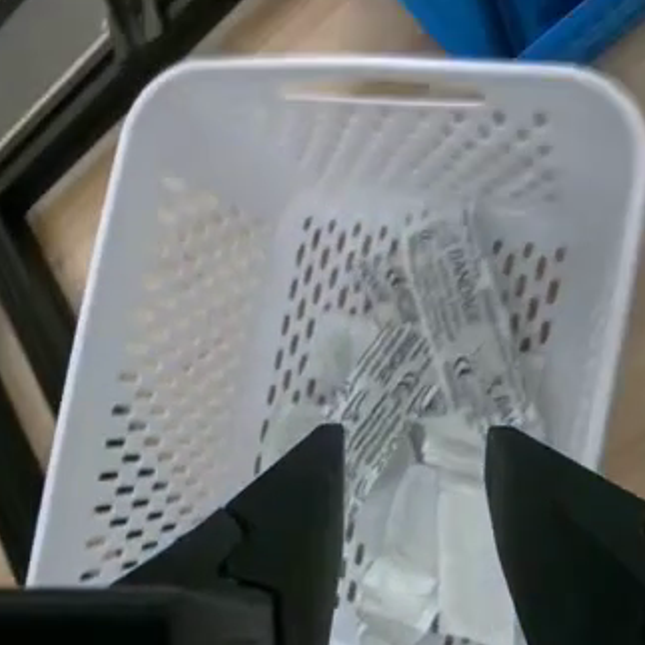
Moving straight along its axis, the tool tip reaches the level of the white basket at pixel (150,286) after 4.3 inches.
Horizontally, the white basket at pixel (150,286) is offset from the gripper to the left.
